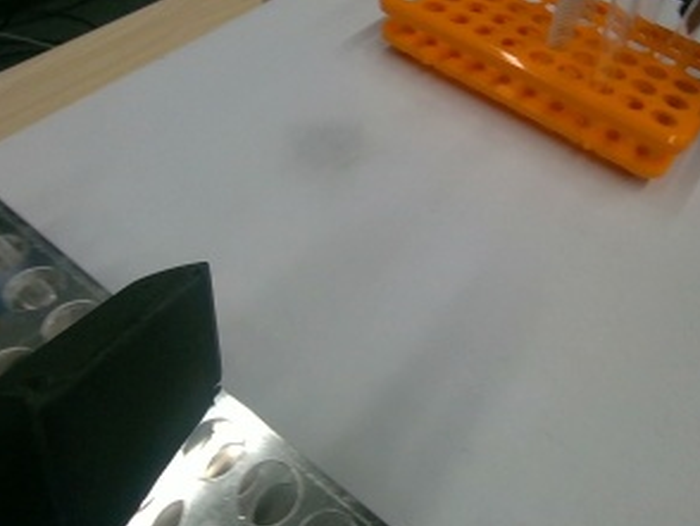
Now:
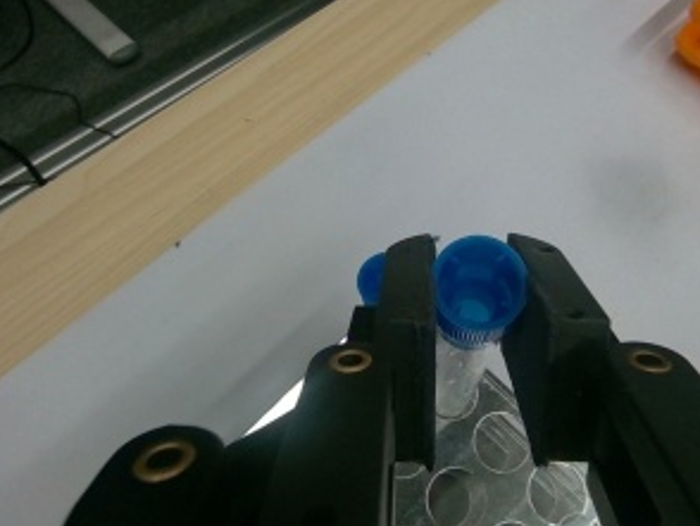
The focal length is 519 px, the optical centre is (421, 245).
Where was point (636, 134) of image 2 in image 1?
[343, 105]
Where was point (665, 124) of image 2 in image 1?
[372, 97]
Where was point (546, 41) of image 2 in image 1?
[275, 43]
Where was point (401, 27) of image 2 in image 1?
[156, 45]
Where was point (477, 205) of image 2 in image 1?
[177, 166]
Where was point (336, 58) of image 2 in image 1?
[88, 71]
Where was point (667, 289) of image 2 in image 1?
[346, 218]
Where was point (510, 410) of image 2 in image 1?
[51, 263]
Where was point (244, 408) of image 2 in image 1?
out of view
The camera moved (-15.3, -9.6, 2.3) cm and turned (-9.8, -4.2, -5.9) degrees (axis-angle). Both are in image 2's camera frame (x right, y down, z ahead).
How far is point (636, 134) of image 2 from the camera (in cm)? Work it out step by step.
Match in image 1: (343, 105)
Lens distortion: small
Corrected for the turn = (343, 105) rotated by (9.8, 4.2, 5.9) degrees = (398, 0)
Shift in x = 398 − 636 = -238 px
Pixels from centre = 398 − 421 = -23 px
Depth = (focal length × move right − pixels from centre × move ahead) ÷ shift = (519 × (-15.3) − (-23) × 2.3) ÷ (-238) = (-7940.7 − (-52.9)) ÷ (-238) = -7887.8 ÷ (-238) = 33.1 cm
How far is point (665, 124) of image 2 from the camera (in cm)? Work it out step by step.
Match in image 1: (372, 97)
Lens distortion: small
Corrected for the turn = (372, 97) rotated by (9.8, 4.2, 5.9) degrees = (429, -7)
Shift in x = 429 − 665 = -236 px
Pixels from centre = 429 − 421 = 8 px
Depth = (focal length × move right − pixels from centre × move ahead) ÷ shift = (519 × (-15.3) − 8 × 2.3) ÷ (-236) = (-7940.7 − 18.4) ÷ (-236) = -7959.1 ÷ (-236) = 33.7 cm
